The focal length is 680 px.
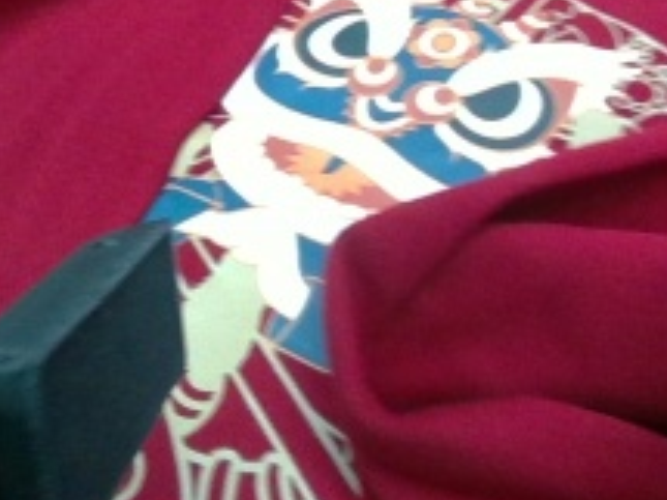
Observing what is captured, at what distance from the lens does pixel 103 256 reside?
8.9 centimetres

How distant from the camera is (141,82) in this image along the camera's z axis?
191 mm

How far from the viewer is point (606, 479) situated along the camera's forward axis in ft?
0.287

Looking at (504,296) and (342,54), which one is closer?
(504,296)

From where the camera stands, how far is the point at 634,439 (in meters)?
0.088

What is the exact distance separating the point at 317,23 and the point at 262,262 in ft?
0.261

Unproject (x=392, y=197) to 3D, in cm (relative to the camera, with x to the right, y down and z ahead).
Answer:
(1.4, -1.3, 15.8)

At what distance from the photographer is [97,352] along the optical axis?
0.077 metres

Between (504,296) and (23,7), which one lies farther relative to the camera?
(23,7)

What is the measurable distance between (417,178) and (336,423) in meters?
0.060

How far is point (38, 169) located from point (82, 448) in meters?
0.124

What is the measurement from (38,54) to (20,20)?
0.65 inches

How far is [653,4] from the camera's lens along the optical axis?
17.6 centimetres

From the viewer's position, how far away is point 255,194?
16.5cm

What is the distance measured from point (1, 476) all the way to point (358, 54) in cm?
14.4

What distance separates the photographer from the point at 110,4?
0.688ft

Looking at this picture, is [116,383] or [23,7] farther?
[23,7]

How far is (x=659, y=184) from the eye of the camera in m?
0.136

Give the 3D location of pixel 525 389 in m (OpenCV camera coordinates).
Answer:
(0.028, 0.020, 0.098)

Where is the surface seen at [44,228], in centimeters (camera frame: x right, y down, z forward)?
(-6.9, -0.6, 17.0)
